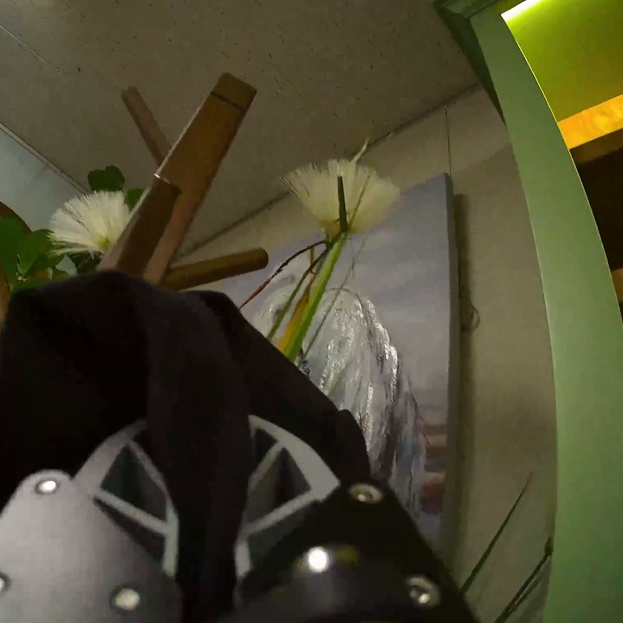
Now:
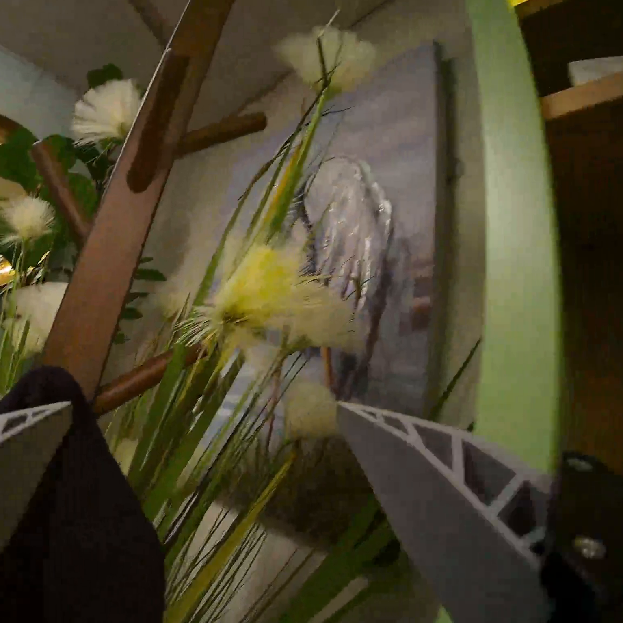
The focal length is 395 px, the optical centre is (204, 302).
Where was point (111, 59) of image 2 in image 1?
[114, 162]
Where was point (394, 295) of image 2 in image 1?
[401, 462]
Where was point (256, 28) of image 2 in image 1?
[260, 147]
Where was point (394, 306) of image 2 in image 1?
[401, 477]
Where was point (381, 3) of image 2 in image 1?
[387, 132]
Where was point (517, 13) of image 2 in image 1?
[574, 161]
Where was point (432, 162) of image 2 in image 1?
[445, 309]
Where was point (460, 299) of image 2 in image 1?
[477, 474]
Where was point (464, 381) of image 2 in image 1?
[479, 578]
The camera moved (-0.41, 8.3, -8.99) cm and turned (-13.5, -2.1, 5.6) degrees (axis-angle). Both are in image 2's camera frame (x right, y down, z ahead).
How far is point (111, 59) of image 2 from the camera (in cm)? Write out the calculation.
Same point in image 1: (114, 162)
Lens distortion: too large to triangulate
Depth ~ 156.5 cm
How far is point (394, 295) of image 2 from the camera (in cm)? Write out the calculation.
Same point in image 1: (401, 462)
Lens distortion: too large to triangulate
Depth ~ 64.5 cm
